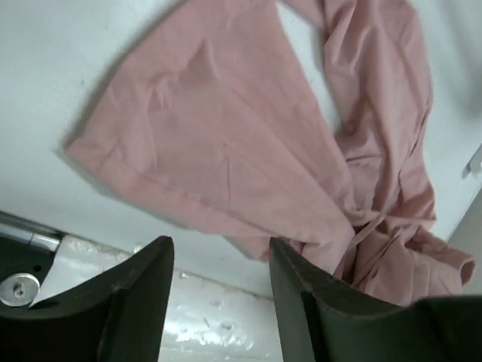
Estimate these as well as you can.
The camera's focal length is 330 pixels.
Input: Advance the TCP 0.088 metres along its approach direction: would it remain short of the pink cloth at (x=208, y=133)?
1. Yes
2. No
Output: 1. Yes
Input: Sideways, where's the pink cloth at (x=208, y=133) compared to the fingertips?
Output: left 1.7 centimetres
